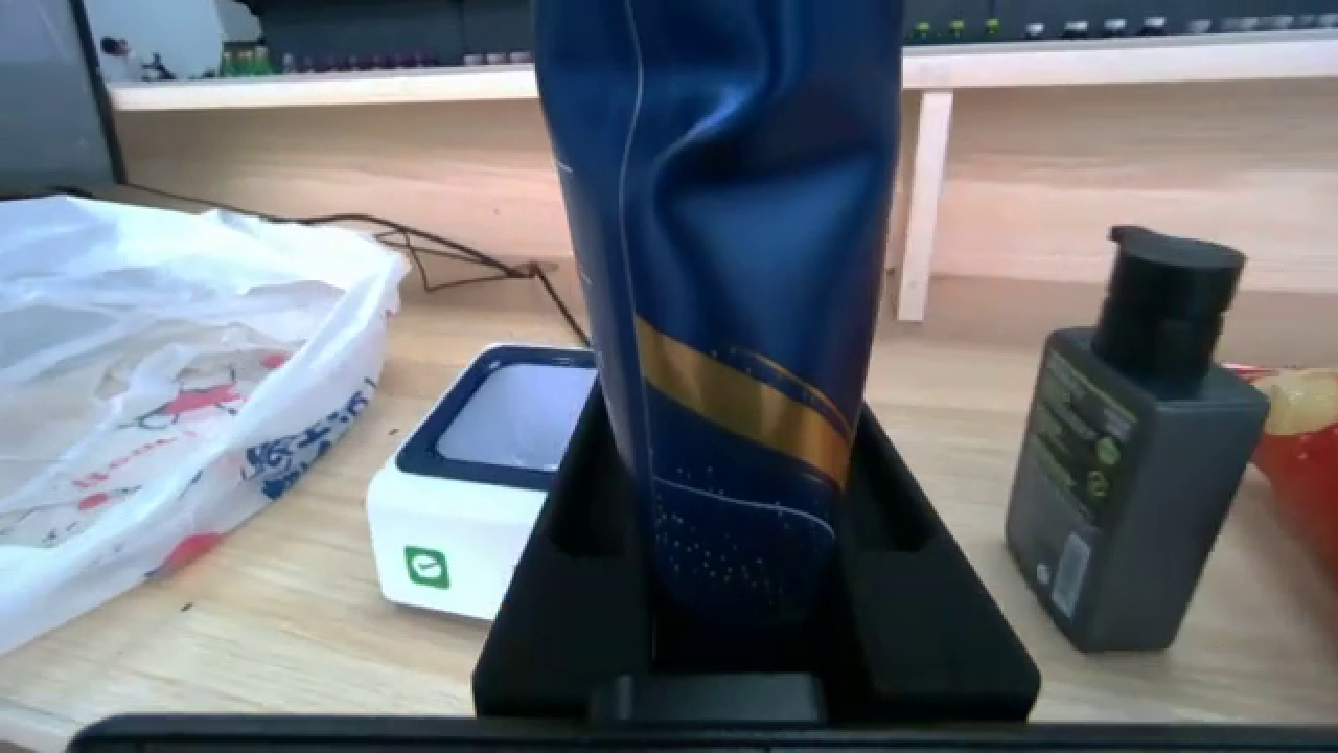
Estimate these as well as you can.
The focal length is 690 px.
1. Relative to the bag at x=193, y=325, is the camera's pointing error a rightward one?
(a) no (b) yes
b
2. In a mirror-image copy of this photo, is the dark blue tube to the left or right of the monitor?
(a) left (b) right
a
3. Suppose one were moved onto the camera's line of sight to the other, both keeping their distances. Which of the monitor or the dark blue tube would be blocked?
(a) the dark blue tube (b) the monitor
b
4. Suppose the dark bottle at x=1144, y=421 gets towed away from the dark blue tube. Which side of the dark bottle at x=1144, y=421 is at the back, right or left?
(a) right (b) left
b
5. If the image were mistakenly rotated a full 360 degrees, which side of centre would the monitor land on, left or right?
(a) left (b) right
a
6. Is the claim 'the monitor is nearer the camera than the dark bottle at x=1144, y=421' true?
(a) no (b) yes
a
